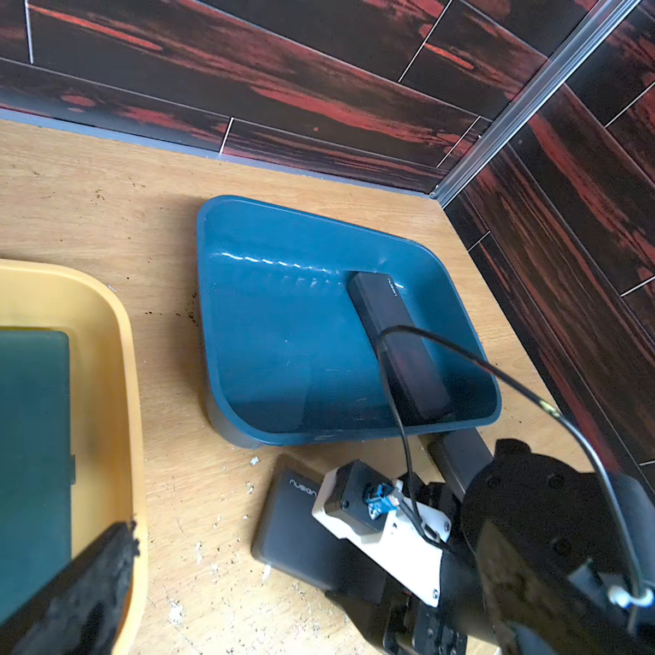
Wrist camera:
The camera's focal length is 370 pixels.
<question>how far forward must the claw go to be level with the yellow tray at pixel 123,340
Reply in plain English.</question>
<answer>Along the gripper's pointing direction, the yellow tray at pixel 123,340 lies ahead of the fingertips by 16.8 cm.</answer>
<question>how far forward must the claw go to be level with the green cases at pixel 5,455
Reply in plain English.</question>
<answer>Along the gripper's pointing direction, the green cases at pixel 5,455 lie ahead of the fingertips by 11.4 cm.</answer>
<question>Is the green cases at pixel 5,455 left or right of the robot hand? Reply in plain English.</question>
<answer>Horizontally, the green cases at pixel 5,455 are offset from the gripper to the left.</answer>
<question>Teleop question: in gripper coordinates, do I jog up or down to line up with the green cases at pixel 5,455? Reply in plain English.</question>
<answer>To aim directly at the green cases at pixel 5,455, the end effector must shift, in its own frame, down.</answer>
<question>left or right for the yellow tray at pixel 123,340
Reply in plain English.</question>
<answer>With respect to the fingers, the yellow tray at pixel 123,340 is located on the left.</answer>
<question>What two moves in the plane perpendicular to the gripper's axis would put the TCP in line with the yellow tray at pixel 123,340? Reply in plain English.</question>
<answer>To line the gripper up with the yellow tray at pixel 123,340 in its own frame, it should move 12.3 cm to the left and 3.6 cm down.</answer>
